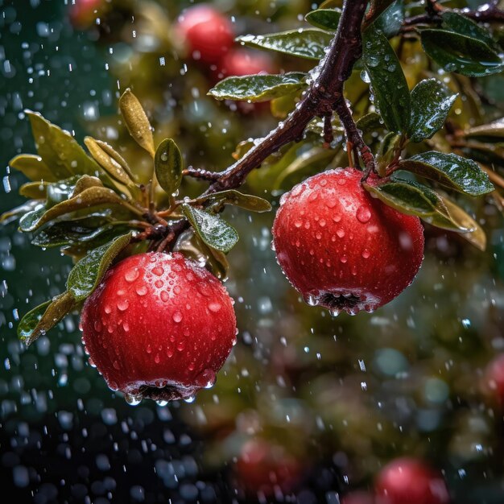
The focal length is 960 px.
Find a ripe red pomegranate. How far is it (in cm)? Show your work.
Position in the image: (159, 327)
Endpoints: (83, 328), (234, 327)
Size in pixels = sqrt((234 - 83)^2 + (328 - 327)^2) = 151 px
Real size: about 7.7 cm
Distance = focal length * real size / size in pixels = 960 * 7.7 / 151 = 49.0 cm
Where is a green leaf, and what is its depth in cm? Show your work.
Position in the image: (416, 202)
Endpoints: (365, 183), (473, 229)
Size in pixels = sqrt((473 - 365)^2 + (229 - 183)^2) = 117 px
Real size: about 5.5 cm
Distance = focal length * real size / size in pixels = 960 * 5.5 / 117 = 45.1 cm
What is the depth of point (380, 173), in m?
0.485
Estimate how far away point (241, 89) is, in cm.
51.2
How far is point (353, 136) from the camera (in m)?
0.483
